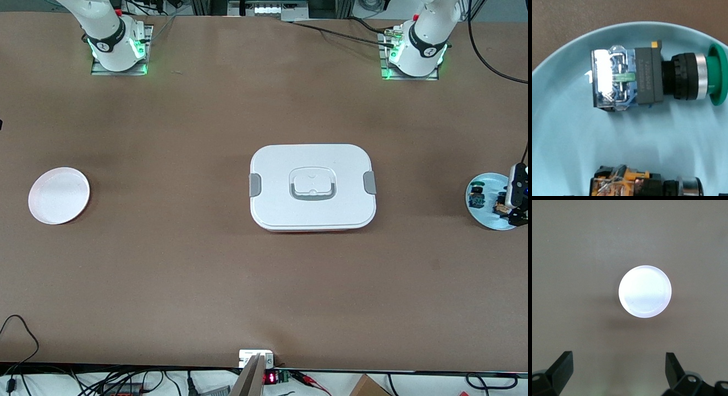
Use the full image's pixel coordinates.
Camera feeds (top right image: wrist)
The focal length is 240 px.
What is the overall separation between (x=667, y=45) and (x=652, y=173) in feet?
0.280

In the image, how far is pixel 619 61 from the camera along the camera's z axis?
0.141m

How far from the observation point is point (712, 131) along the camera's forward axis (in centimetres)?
16.3

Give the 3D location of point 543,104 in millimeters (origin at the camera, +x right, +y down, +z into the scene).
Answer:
(-55, 5, 163)

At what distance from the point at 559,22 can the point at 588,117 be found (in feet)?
0.219

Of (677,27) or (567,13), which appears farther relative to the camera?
(567,13)

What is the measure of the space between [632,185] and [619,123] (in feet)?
0.142

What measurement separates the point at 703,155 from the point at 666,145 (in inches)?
1.09

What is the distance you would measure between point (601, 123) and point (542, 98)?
0.130 feet

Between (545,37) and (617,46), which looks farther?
(545,37)

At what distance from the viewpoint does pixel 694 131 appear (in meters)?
0.164

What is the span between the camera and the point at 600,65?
14.0 cm

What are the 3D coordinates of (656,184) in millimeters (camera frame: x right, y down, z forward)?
(16, 52, 142)

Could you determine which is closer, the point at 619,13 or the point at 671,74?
the point at 671,74

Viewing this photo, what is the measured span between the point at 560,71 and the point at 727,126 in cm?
11.8

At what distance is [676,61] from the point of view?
0.141 meters

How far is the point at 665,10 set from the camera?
0.170 m

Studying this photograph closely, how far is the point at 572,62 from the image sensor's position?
0.524 feet

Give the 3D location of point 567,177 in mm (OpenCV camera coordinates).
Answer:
(-41, 53, 166)

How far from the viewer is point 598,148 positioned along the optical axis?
0.545 ft

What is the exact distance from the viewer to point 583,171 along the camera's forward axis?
0.166 meters
